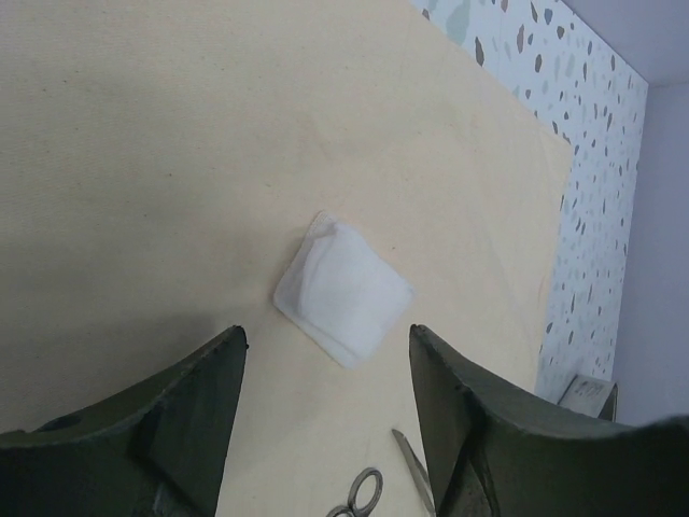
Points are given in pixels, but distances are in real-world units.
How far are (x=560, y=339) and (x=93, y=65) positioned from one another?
510mm

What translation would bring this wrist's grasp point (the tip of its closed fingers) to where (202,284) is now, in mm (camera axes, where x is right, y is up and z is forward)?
(-45, 16, 2)

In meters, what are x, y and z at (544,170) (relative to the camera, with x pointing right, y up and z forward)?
(0.169, 0.080, 0.366)

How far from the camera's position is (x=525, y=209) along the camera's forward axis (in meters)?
0.348

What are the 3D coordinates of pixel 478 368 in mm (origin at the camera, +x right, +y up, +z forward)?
(31, -26, 103)

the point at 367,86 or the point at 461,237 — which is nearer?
the point at 367,86

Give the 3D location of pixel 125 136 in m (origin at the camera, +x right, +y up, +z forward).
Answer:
(-0.068, 0.038, 0.125)

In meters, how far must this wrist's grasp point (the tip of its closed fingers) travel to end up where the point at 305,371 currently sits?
0.052

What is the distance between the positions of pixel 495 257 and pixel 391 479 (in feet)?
0.568

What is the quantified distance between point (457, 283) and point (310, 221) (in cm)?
13.8

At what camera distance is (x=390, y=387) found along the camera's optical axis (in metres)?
0.241

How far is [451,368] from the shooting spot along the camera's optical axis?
10.1cm

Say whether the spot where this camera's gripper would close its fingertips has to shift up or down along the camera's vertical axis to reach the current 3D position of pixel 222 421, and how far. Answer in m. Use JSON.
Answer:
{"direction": "down", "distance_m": 0.021}

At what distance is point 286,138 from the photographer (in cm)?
16.7

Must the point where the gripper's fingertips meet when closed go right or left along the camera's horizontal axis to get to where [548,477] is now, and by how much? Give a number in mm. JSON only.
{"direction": "right", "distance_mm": 33}

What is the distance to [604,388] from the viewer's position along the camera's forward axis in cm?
52.4

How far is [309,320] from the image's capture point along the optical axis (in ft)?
0.619

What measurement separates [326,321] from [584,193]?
41.2 cm

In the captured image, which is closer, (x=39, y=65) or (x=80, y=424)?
(x=80, y=424)

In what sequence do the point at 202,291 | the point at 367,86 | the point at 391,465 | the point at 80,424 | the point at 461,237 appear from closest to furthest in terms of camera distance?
1. the point at 80,424
2. the point at 202,291
3. the point at 367,86
4. the point at 391,465
5. the point at 461,237

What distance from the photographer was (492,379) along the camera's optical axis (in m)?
0.095

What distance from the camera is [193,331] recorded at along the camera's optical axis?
149 millimetres

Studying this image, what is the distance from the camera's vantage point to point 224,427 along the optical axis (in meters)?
0.120

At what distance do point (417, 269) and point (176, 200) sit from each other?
5.75 inches

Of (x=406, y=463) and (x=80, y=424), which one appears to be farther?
(x=406, y=463)

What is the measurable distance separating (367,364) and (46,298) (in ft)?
0.490

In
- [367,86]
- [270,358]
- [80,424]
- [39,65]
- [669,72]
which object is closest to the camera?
[80,424]
